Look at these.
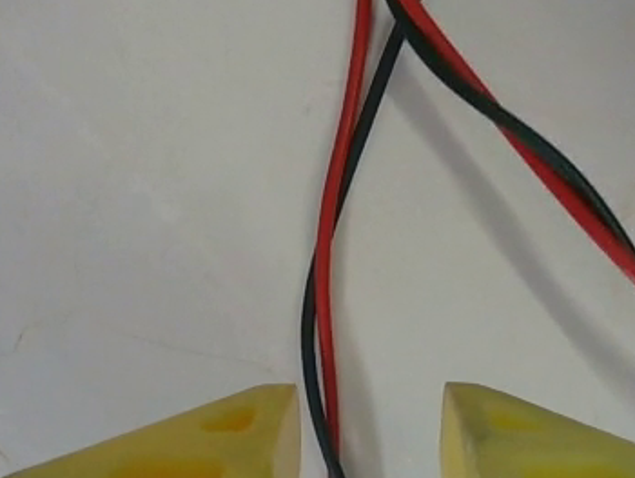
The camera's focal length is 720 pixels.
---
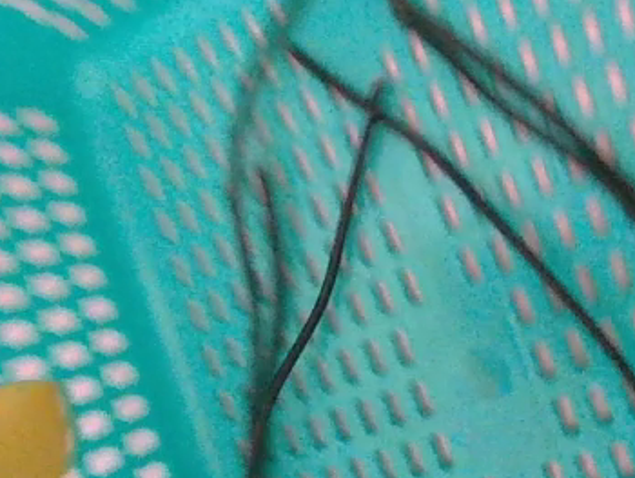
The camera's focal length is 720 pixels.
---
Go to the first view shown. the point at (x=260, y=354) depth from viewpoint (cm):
18
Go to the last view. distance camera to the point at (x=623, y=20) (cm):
17
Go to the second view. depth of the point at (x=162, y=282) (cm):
24
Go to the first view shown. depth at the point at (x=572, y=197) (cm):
15
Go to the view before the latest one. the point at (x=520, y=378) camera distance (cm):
17
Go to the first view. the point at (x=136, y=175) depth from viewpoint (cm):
17
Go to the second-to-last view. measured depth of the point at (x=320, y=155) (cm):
16
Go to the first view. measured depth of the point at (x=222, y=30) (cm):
15
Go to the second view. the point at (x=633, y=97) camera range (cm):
17
